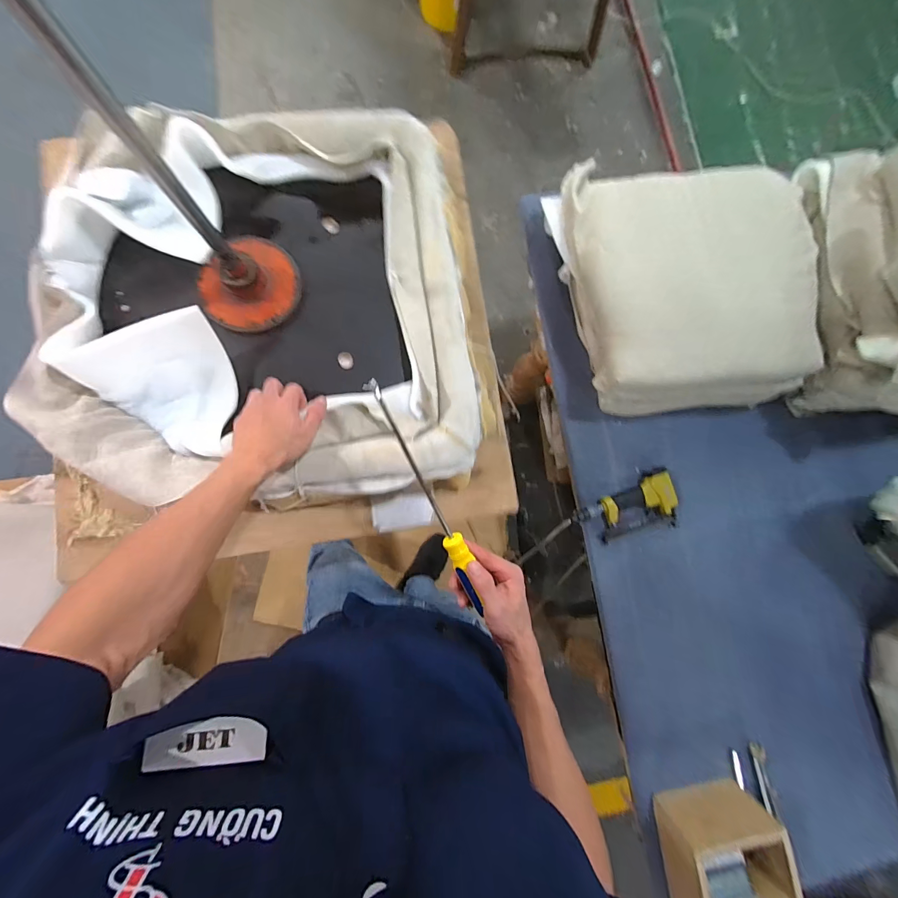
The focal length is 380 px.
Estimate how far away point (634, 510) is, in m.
0.861
